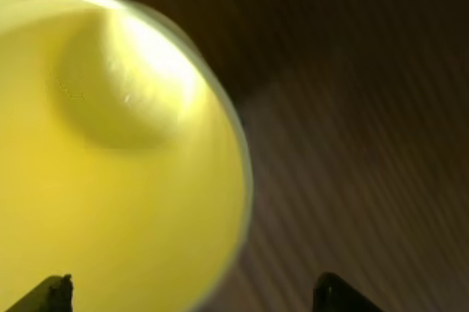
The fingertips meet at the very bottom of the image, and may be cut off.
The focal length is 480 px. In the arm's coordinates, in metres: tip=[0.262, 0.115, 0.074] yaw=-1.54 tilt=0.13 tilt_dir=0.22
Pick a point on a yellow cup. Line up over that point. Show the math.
Yellow cup: pixel (56, 153)
Going straight down, the gripper lands at: (177, 271)
Offset right in the picture ~ -0.042 m
Offset up in the picture ~ 0.006 m
Picture right, in the arm's axes = (cos(yaw), sin(yaw)) = (cos(-1.54), sin(-1.54)) = (0.031, -1.000)
Picture up, in the arm's axes = (-sin(yaw), cos(yaw)) = (1.000, 0.031)
Move = offset right * picture right + offset up * picture up = -0.042 * (0.031, -1.000) + 0.006 * (1.000, 0.031) = (0.005, 0.042) m
Target = tip + move = (0.262, 0.115) + (0.005, 0.042) = (0.267, 0.157) m
Length of the move = sqrt(0.005**2 + 0.042**2) = 0.042 m
Lined up before the move (within 0.02 m)? 0.042 >= 0.02, so no
